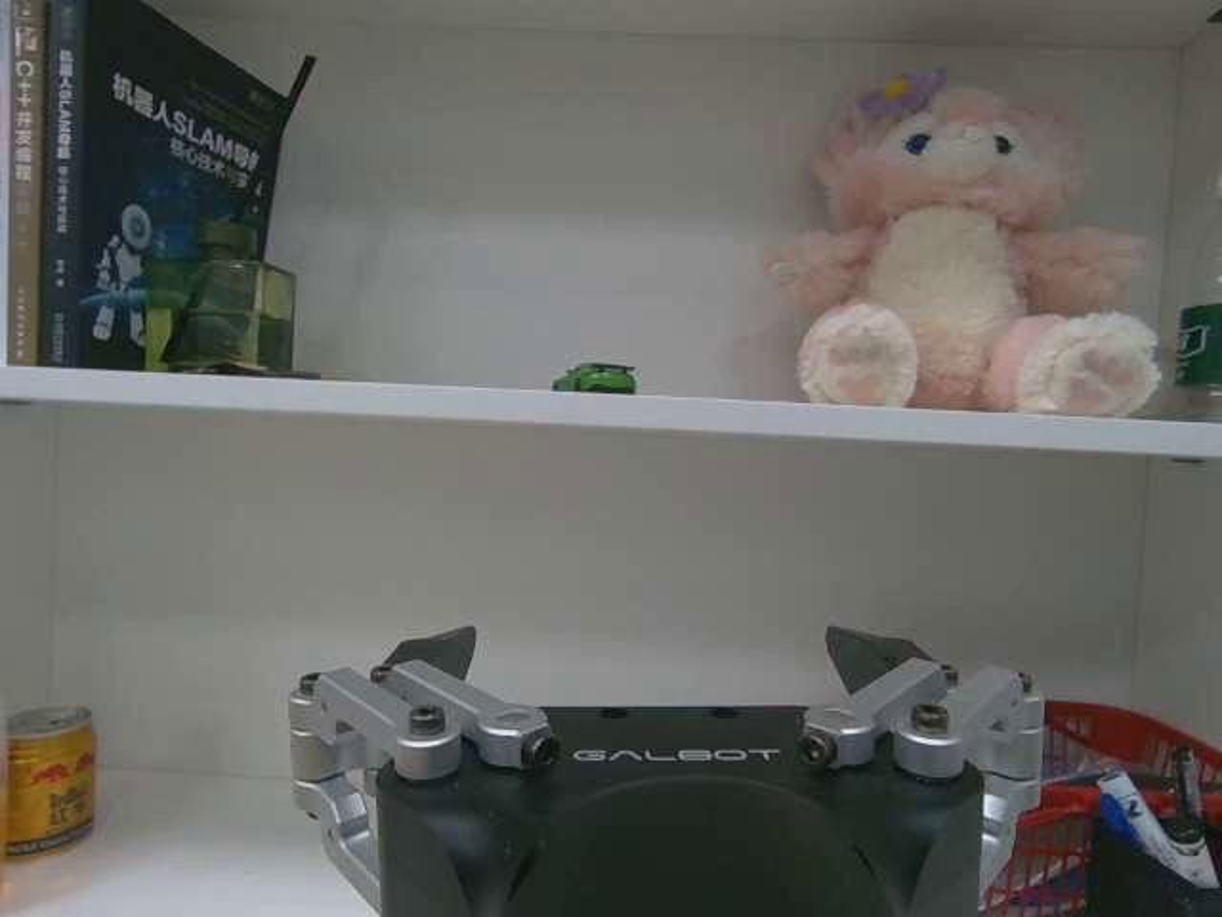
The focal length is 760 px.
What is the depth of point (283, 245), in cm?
65.3
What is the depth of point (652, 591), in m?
0.654
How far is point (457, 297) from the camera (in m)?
0.649
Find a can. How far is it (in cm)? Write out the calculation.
Pixel: (48, 776)
Edge pixels: (50, 850), (54, 706)
Size in the image = √((54 - 50)² + (850 - 706)²) = 144 px
Actual size ≈ 9.9 cm
Distance = focal length · actual size / size in the image = 760 · 9.9 / 144 = 52.2 cm
